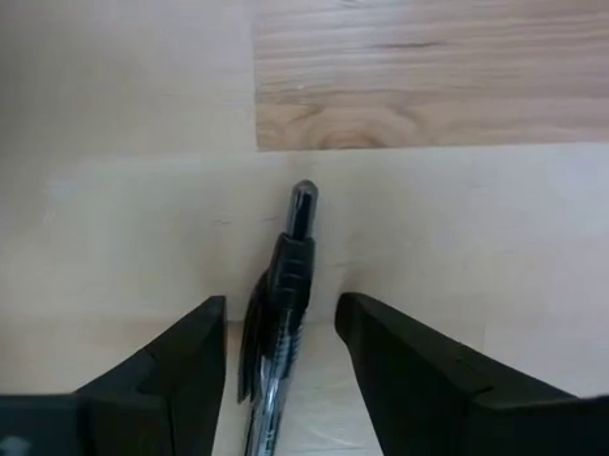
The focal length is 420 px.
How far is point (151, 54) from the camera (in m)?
0.096
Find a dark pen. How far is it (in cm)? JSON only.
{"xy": [274, 340], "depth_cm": 10.3}
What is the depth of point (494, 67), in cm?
9.2
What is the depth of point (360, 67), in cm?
9.4
